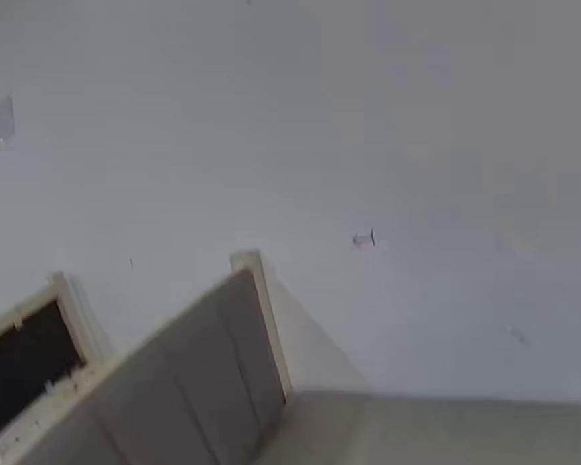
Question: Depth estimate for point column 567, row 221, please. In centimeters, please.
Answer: 58.3 centimeters.

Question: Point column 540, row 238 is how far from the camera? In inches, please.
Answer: 24.2 inches.

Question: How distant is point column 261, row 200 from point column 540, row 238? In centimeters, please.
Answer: 58.6 centimeters.

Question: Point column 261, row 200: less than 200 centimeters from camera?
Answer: Yes.

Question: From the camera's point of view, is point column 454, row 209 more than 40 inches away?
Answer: No.

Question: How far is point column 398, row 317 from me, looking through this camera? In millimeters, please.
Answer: 794 millimeters.

